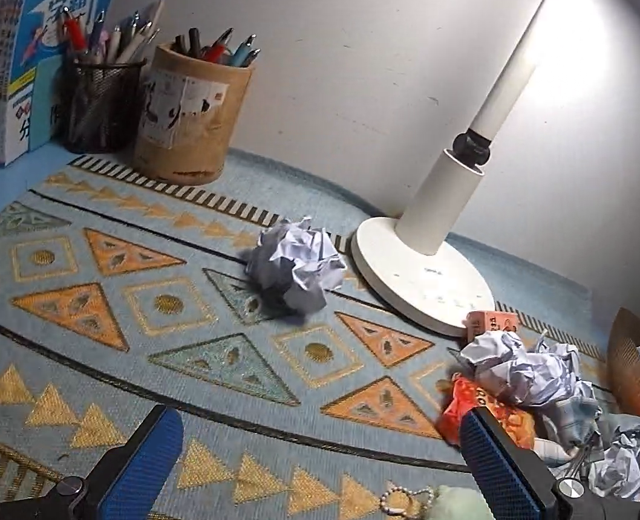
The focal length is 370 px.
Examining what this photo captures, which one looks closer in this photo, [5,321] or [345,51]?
[5,321]

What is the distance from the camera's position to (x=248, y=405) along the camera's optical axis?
0.183 metres

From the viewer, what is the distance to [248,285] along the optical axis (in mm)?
259

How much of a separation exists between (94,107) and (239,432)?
0.340m

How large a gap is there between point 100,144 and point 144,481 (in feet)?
1.184

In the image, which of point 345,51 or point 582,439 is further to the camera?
point 345,51

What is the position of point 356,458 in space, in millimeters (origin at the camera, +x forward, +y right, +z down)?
(180, 20, 106)

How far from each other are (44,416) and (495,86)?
1.305ft

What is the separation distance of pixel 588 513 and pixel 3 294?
28.0 centimetres

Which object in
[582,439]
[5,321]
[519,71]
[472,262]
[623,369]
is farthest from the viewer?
[472,262]

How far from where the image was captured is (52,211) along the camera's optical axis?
23.9cm

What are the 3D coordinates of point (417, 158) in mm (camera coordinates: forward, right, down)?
(395, 107, -116)

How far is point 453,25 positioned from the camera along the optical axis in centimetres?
31.1

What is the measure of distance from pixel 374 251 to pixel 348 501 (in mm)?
218

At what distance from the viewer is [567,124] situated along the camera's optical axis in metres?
0.348

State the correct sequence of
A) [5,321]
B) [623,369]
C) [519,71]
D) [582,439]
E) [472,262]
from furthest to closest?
[472,262] > [623,369] > [519,71] > [582,439] > [5,321]

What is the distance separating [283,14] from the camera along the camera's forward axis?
0.320 meters

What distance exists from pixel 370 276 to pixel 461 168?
0.429ft

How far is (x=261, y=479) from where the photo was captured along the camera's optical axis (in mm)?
152

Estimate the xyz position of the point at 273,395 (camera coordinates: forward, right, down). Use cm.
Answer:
(19.4, -2.6, 7.4)

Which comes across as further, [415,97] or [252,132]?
[252,132]

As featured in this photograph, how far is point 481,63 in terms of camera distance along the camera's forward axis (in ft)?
1.079

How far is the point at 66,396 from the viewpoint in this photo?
0.467 ft
